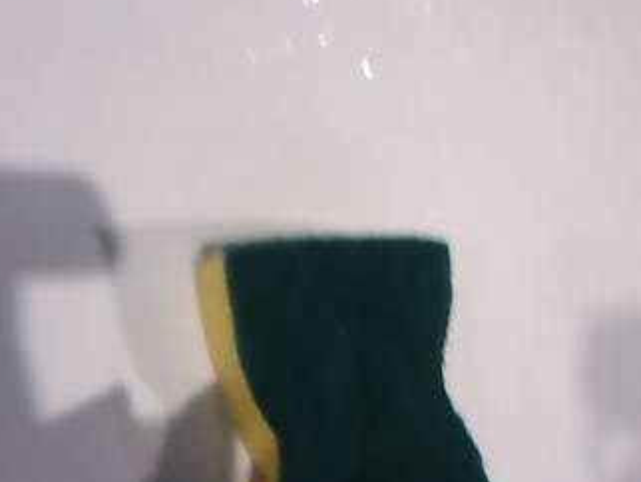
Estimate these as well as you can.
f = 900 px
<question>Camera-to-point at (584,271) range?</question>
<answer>0.320 m.</answer>
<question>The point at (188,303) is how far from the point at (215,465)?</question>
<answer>0.041 m.</answer>
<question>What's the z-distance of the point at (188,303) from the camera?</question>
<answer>0.242 m.</answer>
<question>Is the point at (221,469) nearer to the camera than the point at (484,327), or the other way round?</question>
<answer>The point at (221,469).</answer>
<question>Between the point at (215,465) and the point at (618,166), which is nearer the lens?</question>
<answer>The point at (215,465).</answer>
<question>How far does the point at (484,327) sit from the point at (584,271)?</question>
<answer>0.055 m.</answer>
